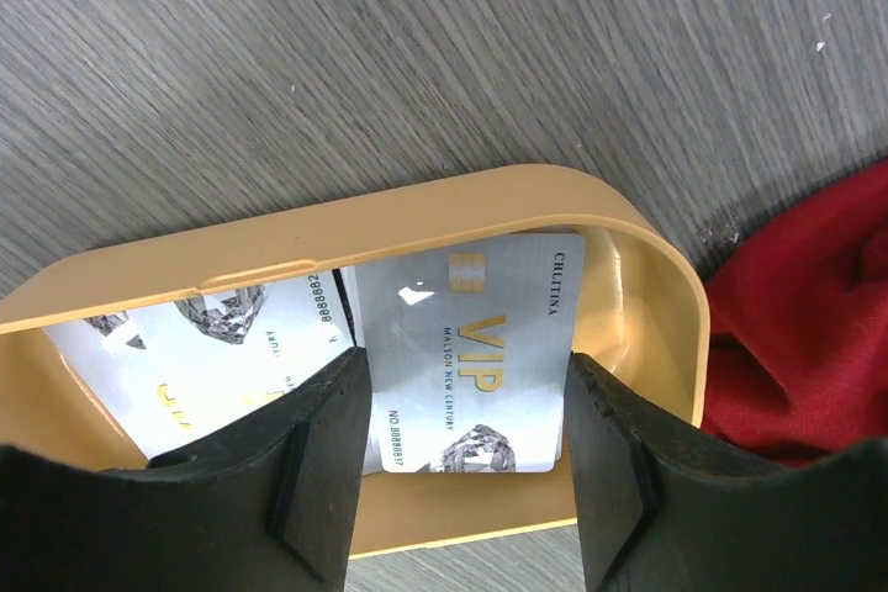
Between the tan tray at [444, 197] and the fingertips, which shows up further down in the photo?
the fingertips
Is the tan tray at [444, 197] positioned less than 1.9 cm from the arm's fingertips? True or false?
false
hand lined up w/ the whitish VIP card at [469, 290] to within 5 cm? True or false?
true
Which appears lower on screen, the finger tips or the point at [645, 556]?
the point at [645, 556]
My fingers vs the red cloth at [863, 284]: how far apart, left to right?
right: 10.4 cm
